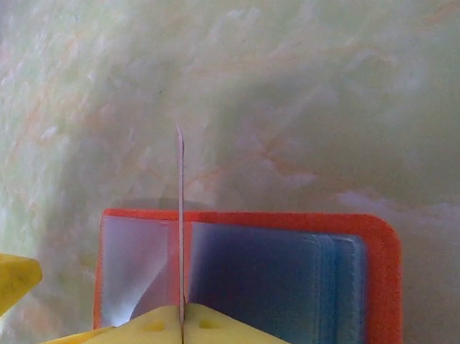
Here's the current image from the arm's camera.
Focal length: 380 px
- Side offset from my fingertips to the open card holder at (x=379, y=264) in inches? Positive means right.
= 2.0
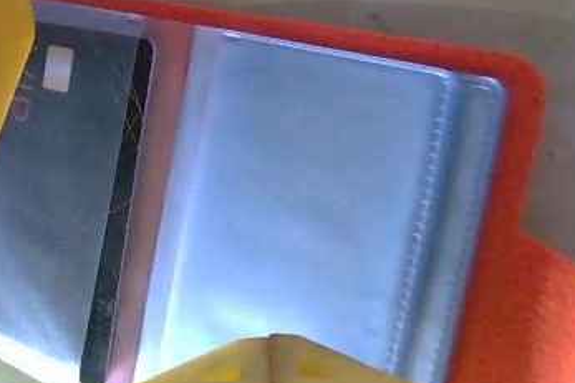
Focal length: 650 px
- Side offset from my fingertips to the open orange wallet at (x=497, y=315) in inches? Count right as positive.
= 1.8
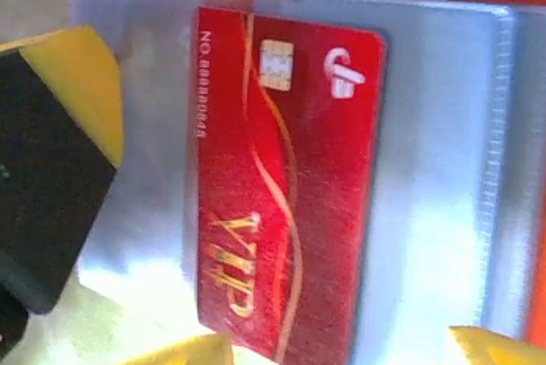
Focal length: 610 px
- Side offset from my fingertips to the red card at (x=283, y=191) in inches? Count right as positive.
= -0.5
